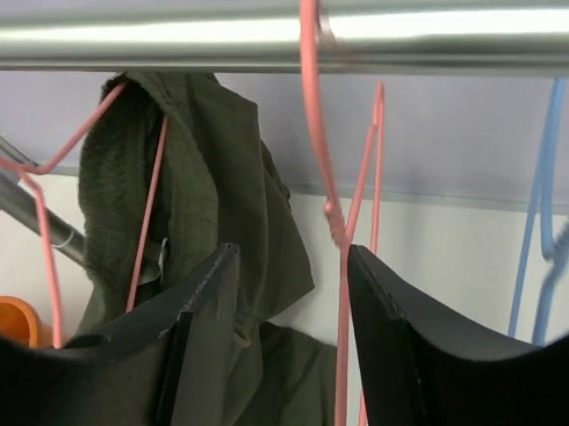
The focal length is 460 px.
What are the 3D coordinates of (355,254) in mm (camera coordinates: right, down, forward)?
(21, 12, 131)

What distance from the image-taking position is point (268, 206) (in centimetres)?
54.1

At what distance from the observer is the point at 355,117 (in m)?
0.58

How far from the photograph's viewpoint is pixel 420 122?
1.808 feet

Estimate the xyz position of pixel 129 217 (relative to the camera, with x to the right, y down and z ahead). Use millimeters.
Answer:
(-127, 4, 377)

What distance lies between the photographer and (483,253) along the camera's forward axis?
0.61 m

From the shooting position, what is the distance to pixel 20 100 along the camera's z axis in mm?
753

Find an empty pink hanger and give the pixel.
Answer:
(322, 145)

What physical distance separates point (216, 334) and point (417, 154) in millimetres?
555

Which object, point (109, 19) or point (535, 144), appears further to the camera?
point (535, 144)

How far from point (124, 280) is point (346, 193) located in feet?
1.47

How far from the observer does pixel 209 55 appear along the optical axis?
0.13m

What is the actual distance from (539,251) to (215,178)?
44.0 centimetres

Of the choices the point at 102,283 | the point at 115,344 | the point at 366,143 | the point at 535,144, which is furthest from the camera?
the point at 366,143

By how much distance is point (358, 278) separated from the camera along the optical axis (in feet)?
0.39

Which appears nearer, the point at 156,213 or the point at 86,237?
the point at 86,237

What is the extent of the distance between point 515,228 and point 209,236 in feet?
1.48

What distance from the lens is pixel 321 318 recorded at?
62.5 cm
